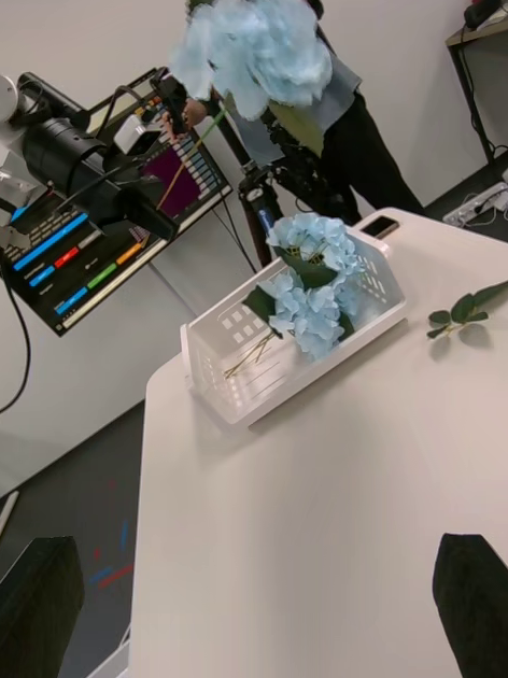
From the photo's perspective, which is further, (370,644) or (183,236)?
(183,236)

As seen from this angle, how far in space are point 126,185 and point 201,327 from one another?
393 millimetres

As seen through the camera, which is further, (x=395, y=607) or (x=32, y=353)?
(x=32, y=353)

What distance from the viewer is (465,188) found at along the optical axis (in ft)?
7.915

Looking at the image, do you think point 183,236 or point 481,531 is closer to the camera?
point 481,531

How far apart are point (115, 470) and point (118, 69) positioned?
6.662ft

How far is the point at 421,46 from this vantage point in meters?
2.054

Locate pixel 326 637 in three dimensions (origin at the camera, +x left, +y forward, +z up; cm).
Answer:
(-6.7, 38.7, -27.6)

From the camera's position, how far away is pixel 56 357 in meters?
2.500

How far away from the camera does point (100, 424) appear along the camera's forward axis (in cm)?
278.0

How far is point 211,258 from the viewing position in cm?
241.6

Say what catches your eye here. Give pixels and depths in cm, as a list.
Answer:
- white slotted basket (242, 387): 76.0 cm

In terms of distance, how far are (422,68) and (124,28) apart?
1440 mm

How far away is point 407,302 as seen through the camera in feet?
2.034

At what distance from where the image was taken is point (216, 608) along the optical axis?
0.475 meters

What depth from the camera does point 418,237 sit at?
2.658 feet

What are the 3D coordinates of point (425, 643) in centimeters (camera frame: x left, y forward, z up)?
(-13.9, 34.2, -24.7)

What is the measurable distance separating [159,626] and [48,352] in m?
2.276
